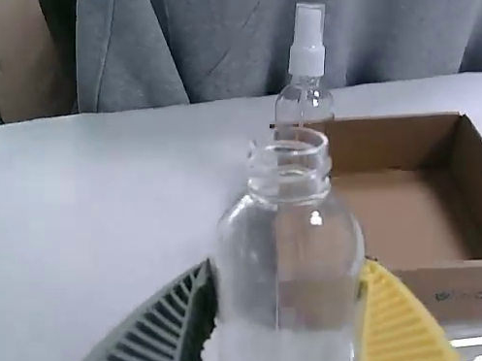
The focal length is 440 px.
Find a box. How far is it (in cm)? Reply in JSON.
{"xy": [407, 210], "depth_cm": 40.4}
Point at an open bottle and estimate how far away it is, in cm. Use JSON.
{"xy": [286, 245], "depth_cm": 11.7}
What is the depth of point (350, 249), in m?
0.12
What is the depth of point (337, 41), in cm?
54.7
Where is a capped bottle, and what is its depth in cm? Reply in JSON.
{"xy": [303, 85], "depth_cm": 32.0}
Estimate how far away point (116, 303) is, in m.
0.33
